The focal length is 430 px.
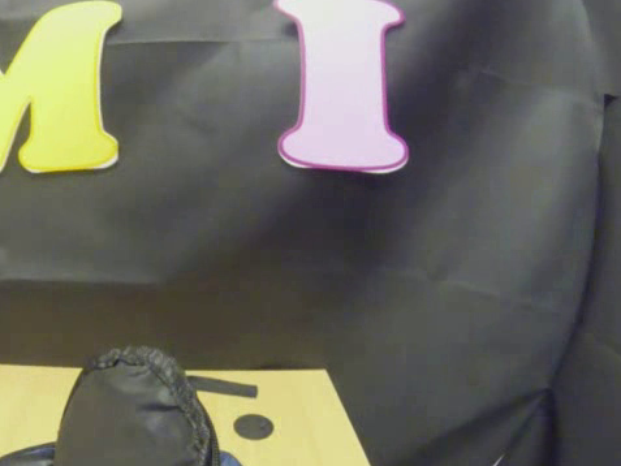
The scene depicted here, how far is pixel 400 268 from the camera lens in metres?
0.64

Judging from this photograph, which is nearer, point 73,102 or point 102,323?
point 73,102

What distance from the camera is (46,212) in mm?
543

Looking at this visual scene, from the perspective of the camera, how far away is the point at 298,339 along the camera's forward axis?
2.146 feet

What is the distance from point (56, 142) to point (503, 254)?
68.1 cm

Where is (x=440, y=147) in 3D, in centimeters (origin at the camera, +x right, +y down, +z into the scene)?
(18.9, -15.0, 60.0)

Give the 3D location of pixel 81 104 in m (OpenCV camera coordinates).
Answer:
(-0.292, -0.227, 0.521)

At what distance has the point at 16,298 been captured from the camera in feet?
1.82

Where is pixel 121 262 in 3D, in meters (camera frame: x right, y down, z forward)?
(-0.266, 0.038, 0.573)

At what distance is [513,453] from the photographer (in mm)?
705

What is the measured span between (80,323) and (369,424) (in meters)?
0.54

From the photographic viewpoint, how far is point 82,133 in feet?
1.74

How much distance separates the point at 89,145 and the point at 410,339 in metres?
0.58

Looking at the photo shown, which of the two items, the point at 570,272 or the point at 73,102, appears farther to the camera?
the point at 570,272

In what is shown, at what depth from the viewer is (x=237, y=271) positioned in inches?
23.82

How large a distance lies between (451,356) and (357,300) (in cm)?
20.4

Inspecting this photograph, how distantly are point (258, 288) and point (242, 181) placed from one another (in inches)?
6.98

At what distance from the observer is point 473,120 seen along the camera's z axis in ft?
1.97

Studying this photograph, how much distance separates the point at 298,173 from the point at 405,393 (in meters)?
0.45

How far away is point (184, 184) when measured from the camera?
0.56m
